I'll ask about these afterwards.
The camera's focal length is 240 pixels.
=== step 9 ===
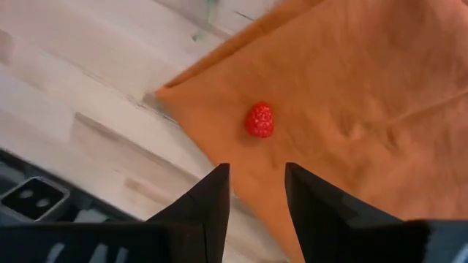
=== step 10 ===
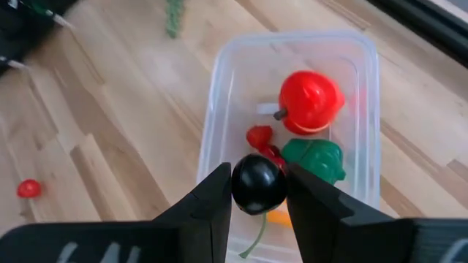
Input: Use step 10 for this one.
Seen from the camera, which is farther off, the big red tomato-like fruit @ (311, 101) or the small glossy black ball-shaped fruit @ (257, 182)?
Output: The big red tomato-like fruit
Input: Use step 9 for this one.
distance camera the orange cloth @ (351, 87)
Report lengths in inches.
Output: Approximately 6.9 in
